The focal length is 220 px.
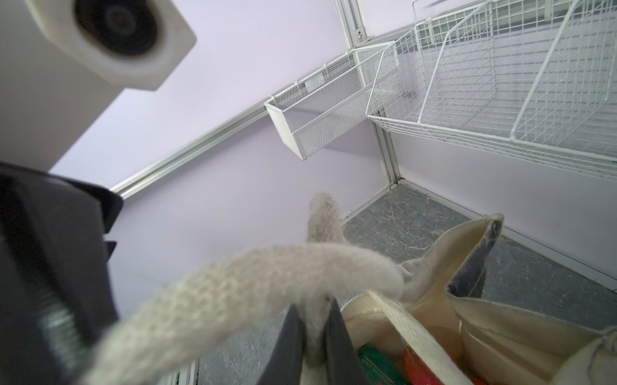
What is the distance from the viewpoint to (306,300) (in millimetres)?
72

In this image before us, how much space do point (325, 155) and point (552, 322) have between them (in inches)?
21.53

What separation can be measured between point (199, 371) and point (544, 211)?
2.536 ft

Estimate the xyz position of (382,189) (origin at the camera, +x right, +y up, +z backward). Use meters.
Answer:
(0.251, -0.011, -0.759)

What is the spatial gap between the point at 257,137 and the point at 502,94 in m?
0.48

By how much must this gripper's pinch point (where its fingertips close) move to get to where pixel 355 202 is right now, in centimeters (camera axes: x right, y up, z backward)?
(15.3, -0.2, -64.4)

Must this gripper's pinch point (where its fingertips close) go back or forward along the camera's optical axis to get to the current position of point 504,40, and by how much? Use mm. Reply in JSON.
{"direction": "forward", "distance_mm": 203}

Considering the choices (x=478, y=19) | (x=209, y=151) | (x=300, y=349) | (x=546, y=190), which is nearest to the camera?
(x=300, y=349)

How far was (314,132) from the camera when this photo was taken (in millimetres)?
424

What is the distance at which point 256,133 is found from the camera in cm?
54.5

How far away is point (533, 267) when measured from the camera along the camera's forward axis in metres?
0.38

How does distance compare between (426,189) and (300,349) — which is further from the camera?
(426,189)

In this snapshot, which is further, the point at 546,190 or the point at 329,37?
the point at 329,37

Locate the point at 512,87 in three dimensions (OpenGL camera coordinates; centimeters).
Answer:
(29.5, 13.5, -31.7)

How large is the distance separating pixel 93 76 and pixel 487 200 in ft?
2.01

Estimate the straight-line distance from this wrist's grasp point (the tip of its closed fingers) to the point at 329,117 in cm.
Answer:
37.8

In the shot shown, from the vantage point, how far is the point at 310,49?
528 mm

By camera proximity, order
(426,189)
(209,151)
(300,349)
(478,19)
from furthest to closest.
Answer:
(426,189) > (209,151) > (478,19) > (300,349)

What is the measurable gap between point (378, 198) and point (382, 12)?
0.45 metres

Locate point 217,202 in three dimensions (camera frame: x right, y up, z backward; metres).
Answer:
(-0.242, -0.042, -0.565)

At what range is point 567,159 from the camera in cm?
17.8

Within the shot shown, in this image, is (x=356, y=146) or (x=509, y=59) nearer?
(x=509, y=59)

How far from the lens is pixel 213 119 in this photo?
19.47 inches

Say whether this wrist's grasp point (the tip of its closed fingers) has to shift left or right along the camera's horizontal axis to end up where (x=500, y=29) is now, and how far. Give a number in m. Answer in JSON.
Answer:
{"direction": "right", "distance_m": 0.255}

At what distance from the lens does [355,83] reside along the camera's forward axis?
554 millimetres

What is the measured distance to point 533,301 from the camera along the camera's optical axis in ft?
1.14

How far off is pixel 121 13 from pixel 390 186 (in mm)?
755
